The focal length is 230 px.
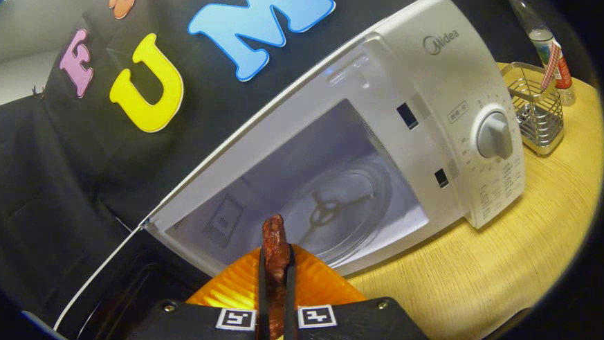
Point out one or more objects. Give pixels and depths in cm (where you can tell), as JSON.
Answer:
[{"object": "glass bottle", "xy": [543, 41]}, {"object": "white microwave", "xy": [450, 108], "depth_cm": 11.9}, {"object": "glass turntable", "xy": [343, 212]}, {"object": "wire mesh holder", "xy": [535, 108]}, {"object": "orange ribbed plate", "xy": [242, 287], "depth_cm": 9.0}, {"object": "wooden table", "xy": [519, 259]}]

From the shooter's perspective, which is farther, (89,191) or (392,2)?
(89,191)

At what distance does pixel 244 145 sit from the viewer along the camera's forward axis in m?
0.167

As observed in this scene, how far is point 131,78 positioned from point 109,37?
0.891 ft

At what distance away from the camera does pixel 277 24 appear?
430mm

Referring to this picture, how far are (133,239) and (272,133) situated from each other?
202mm

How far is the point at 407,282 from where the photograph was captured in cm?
19.3

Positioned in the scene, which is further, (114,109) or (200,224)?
(114,109)

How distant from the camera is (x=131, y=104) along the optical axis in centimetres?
55.5

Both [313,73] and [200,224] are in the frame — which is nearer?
[313,73]

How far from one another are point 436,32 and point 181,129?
0.649m

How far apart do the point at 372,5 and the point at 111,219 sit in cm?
121.0

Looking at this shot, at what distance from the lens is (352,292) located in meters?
0.087

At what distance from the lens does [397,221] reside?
0.237 meters

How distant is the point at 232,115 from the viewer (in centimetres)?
55.2

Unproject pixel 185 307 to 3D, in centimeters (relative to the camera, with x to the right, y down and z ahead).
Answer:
(-4.0, 5.9, 5.9)

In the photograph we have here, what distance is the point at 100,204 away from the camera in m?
0.661

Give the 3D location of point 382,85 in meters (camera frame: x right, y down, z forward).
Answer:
(0.053, -0.061, 0.131)
